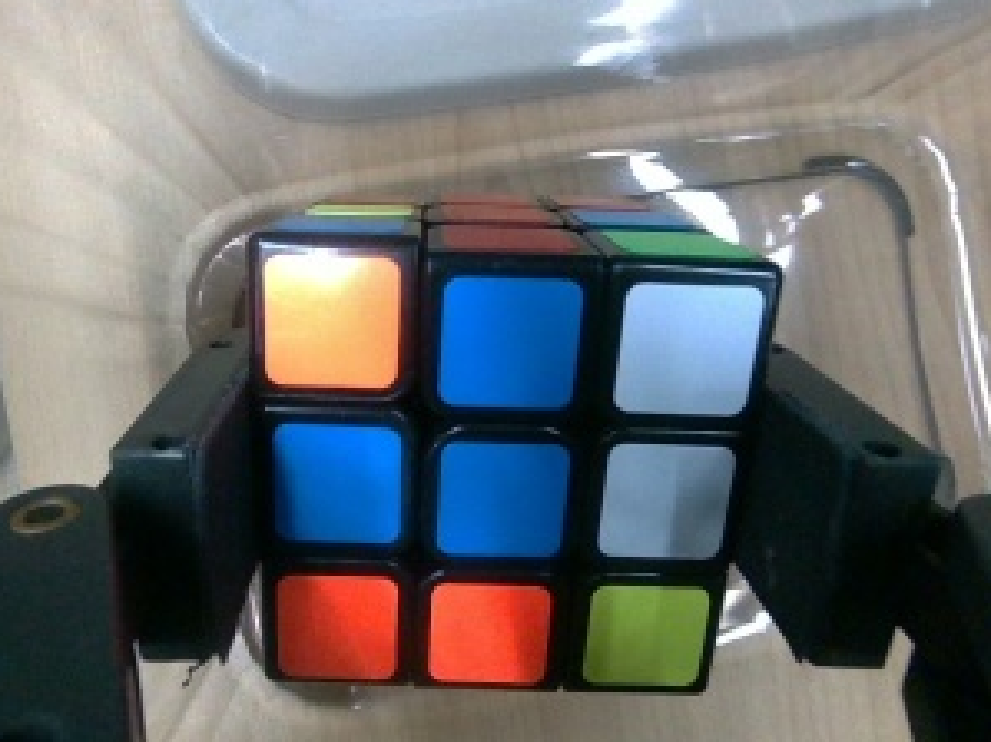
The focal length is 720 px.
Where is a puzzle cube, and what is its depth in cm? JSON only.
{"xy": [333, 266], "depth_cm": 8.6}
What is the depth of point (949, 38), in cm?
18.5
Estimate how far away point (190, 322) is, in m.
0.17
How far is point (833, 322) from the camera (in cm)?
18.4
